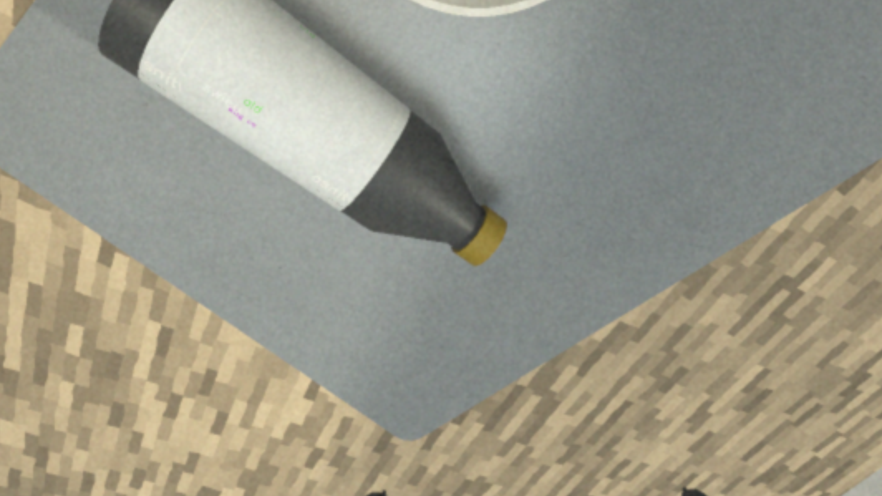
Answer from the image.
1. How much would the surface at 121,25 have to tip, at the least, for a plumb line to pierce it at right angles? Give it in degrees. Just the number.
6
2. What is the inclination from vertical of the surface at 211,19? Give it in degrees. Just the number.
53
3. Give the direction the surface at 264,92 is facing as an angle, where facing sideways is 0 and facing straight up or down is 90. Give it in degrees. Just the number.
74
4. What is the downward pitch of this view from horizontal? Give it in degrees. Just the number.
58
